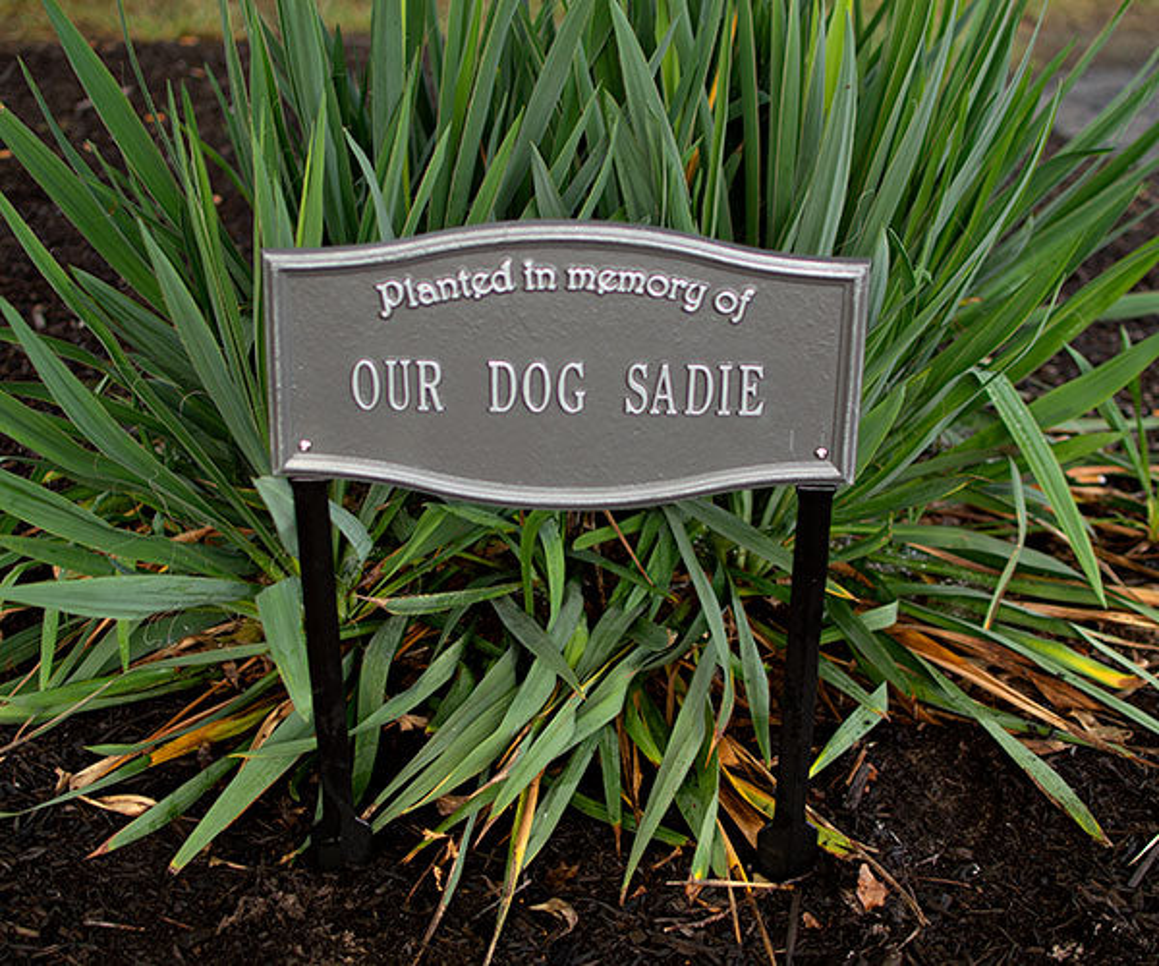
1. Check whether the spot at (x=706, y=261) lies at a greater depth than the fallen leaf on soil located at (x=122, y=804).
Nope
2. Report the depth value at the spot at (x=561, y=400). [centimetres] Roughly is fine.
It's 121 centimetres away.
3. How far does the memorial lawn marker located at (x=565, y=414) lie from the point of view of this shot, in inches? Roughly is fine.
The memorial lawn marker located at (x=565, y=414) sits about 48 inches away.
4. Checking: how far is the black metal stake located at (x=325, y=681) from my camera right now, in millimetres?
That's 1282 millimetres.
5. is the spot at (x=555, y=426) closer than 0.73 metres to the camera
Nope
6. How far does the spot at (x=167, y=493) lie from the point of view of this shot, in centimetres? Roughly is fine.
Somewhere near 135 centimetres.
